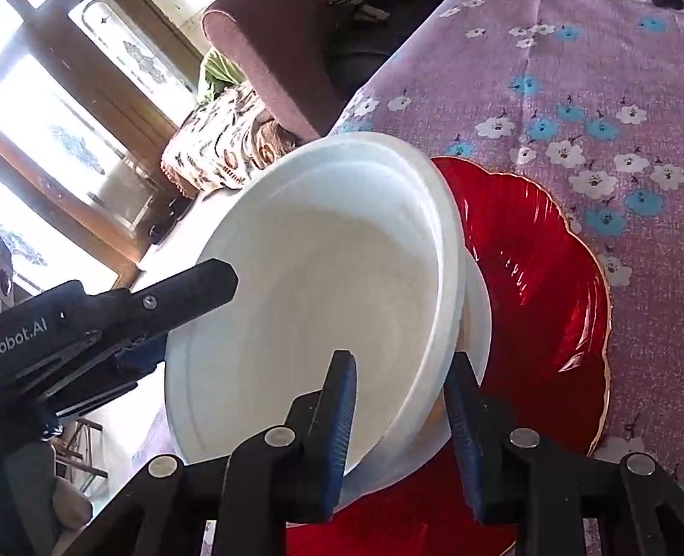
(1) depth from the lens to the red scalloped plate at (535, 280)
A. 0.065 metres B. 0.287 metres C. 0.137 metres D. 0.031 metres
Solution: C. 0.137 metres
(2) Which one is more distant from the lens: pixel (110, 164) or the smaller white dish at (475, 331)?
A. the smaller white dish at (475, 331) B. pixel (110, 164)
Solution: B. pixel (110, 164)
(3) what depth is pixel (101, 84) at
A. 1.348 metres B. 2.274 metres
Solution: B. 2.274 metres
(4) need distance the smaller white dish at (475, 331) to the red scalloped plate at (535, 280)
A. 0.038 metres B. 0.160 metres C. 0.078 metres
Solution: A. 0.038 metres
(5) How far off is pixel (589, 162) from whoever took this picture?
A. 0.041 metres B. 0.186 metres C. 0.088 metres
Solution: B. 0.186 metres
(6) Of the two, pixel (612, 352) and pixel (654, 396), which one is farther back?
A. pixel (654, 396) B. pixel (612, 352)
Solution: B. pixel (612, 352)
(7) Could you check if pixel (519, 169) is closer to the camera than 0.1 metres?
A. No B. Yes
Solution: A. No
